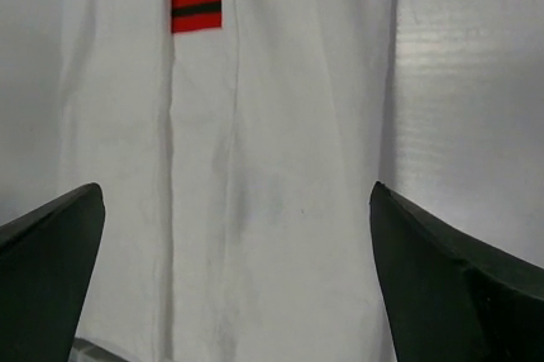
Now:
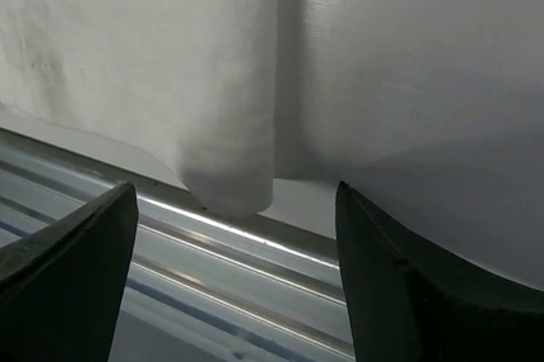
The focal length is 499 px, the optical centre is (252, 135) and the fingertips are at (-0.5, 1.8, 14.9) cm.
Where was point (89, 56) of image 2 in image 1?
[259, 343]
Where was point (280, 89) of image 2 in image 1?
out of view
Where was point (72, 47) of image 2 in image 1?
[246, 334]
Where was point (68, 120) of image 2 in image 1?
out of view
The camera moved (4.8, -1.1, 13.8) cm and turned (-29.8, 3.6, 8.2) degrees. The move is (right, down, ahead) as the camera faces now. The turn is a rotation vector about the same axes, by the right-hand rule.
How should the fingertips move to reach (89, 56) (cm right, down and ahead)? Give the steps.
Match in image 1: (259, 343)
Lens distortion: small
Corrected for the turn = (259, 343) rotated by (29.8, -3.6, -8.2) degrees = (237, 72)
Shift in x = 237 - 89 = 148 px
Pixels from centre = 237 - 252 = -15 px
Depth = (focal length * move right - pixels from centre * move ahead) / shift = (499 * 4.8 - (-15) * 13.8) / 148 = (2395.2 - (-207)) / 148 = 2602.2 / 148 = 17.6 cm
Right of the camera = (x - centre x) * depth / focal length = (89 - 252) * 17.6 / 499 = -5.7 cm
Down from the camera = (y - centre y) * depth / focal length = (56 - 135) * 17.6 / 499 = -2.8 cm
From the fingertips = (right, down, depth) - fingertips = (-5.7, -2.8, 17.6) - (-0.5, 1.8, 14.9) = (-5.2, -4.6, 2.7) cm
Would closing now pinch that exact spot? no
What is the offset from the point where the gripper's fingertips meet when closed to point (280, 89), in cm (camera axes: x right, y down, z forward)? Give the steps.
Match in image 1: out of view, so can't triangulate
Depth by eye: about 14.2 cm
Right of the camera = (x - centre x) * depth / focal length = (280 - 252) * 14.2 / 499 = 0.8 cm
Down from the camera = (y - centre y) * depth / focal length = (89 - 135) * 14.2 / 499 = -1.3 cm
From the fingertips = (right, down, depth) - fingertips = (0.8, -1.3, 14.2) - (-0.5, 1.8, 14.9) = (1.3, -3.1, -0.7) cm
Would closing now pinch that exact spot? no
